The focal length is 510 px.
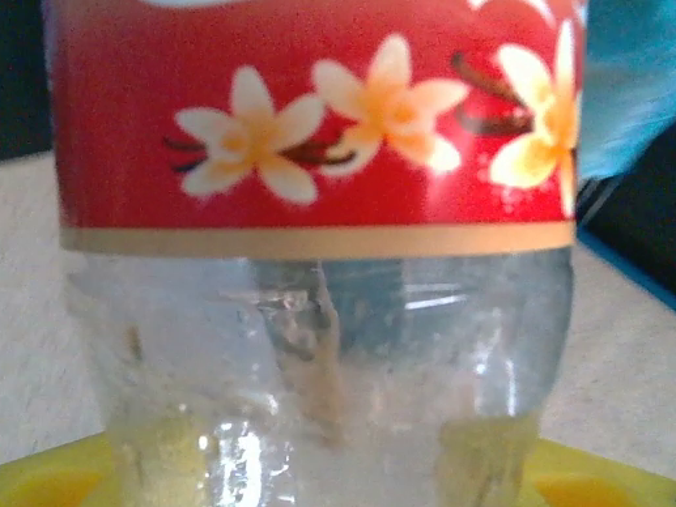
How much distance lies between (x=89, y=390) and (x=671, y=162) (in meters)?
0.626

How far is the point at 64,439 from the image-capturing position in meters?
0.329

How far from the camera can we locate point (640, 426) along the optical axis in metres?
0.460

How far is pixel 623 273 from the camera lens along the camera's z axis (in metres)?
0.620

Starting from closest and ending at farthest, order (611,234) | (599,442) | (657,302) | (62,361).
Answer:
(62,361)
(599,442)
(657,302)
(611,234)

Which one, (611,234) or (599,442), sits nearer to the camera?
(599,442)

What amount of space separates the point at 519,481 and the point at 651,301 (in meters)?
0.620

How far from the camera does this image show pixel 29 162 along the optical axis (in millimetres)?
506

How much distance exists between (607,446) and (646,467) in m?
0.033

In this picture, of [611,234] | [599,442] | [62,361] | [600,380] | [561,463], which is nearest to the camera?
[561,463]

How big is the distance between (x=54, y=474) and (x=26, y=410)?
32.9 cm

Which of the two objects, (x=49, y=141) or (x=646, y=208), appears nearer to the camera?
(x=49, y=141)

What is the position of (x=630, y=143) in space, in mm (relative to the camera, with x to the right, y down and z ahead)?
(150, -57, 267)

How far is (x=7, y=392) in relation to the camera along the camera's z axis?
0.340m

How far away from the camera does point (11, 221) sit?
1.468 feet

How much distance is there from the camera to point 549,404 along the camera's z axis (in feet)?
1.478

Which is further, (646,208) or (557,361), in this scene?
(646,208)

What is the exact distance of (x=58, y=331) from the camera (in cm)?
38.3

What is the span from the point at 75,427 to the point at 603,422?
428 mm

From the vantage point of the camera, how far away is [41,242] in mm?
439

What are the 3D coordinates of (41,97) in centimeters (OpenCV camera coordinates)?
(-29.2, -15.4, 48.2)

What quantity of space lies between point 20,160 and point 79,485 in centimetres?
54.1

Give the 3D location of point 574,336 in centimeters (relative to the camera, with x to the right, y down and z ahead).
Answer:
(23.6, 8.3, 52.0)
